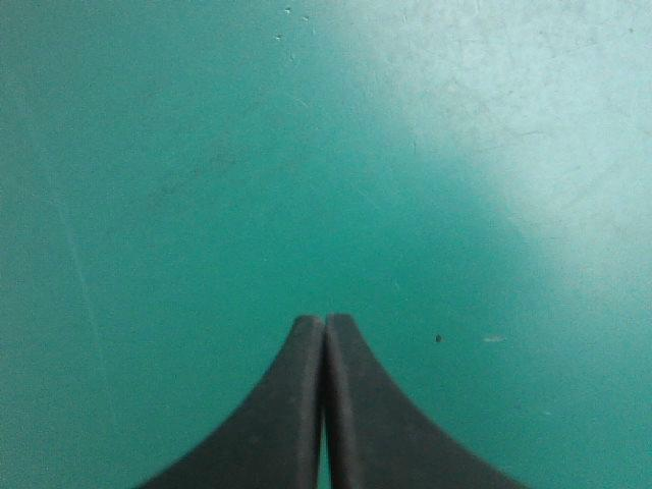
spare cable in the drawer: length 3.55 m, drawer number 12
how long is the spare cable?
the spare cable is 3.55 m long.
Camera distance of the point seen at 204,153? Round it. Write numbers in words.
twenty-seven centimetres
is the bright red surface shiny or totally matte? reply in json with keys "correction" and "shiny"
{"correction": "the surface is teal-green, not bright red", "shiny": true}
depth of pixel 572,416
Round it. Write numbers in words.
twenty-three centimetres
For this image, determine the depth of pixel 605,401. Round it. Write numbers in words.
twenty-two centimetres
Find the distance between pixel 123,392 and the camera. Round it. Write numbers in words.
thirty centimetres
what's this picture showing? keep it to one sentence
it's a close view of a mostly bare, glossy green surface with scratches and light glare, with the two dark fingers of a gripper poking in at the bottom.
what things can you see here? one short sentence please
there's a scuffed teal-green surface, a small dark speck or two on it, and a pair of dark gripper fingers.
